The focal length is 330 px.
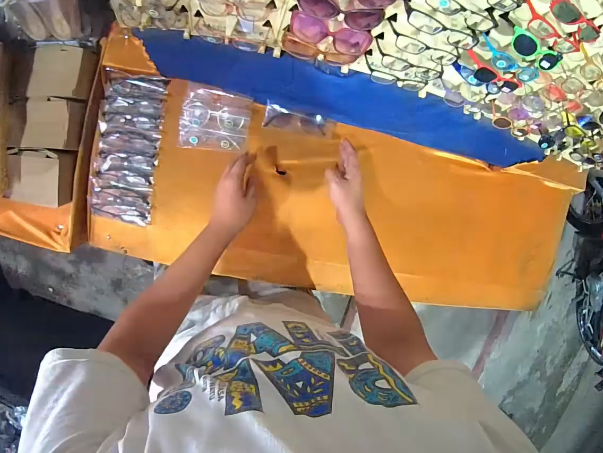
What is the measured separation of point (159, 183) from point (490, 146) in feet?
2.620

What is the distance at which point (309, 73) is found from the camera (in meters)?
0.601

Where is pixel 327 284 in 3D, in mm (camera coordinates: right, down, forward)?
(61, 134, 756)

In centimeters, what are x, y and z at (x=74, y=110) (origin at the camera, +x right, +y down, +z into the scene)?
(-46.9, -24.1, 52.7)

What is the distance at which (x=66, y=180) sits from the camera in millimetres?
560

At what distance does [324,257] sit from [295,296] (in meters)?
0.120

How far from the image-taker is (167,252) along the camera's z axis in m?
0.708

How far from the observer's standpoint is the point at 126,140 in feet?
2.000

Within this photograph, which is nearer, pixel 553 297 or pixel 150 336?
pixel 150 336

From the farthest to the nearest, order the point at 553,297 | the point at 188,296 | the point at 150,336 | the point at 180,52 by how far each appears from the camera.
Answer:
1. the point at 553,297
2. the point at 180,52
3. the point at 188,296
4. the point at 150,336

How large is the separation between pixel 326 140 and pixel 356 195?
0.559ft

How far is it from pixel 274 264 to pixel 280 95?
38.4 cm

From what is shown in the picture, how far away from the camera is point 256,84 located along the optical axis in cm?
61.6

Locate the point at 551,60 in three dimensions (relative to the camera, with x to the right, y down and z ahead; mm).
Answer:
(431, -277, 378)

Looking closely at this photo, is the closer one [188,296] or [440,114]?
[188,296]

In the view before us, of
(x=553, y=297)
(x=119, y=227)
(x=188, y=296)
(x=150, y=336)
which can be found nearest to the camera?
(x=150, y=336)

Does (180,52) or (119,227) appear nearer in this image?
(180,52)

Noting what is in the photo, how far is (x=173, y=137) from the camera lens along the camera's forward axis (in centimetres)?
64.3

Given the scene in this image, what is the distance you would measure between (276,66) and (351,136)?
23.0 centimetres

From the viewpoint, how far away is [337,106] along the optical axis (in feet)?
2.122

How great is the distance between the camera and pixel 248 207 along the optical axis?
53.6cm

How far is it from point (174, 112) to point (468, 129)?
2.232 feet

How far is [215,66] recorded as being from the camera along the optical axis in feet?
1.950
